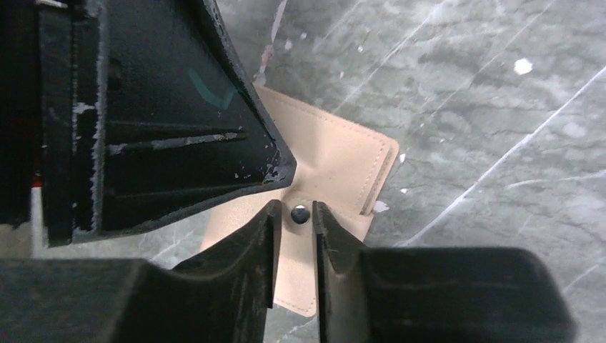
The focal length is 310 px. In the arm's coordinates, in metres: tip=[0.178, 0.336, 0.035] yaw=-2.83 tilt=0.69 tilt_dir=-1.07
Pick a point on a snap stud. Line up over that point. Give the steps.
Snap stud: at (299, 212)
Spot straight below the gripper: (299, 203)
Offset right in the picture ≈ -0.001 m
Offset up in the picture ≈ -0.005 m
Picture right, in the arm's axes = (cos(yaw), sin(yaw)) = (cos(-2.83), sin(-2.83)) = (-0.952, -0.307)
Picture up, in the arm's axes = (-sin(yaw), cos(yaw)) = (0.307, -0.952)
Move = offset right × picture right + offset up × picture up = -0.001 × (-0.952, -0.307) + (-0.005) × (0.307, -0.952) = (-0.001, 0.005) m
Goal = tip + move = (0.178, 0.336) + (-0.001, 0.005) = (0.177, 0.341) m
Length of the move = √((-0.001)² + 0.005²) = 0.005 m
Lined up already (within 0.02 m)? 0.005 < 0.02, so yes
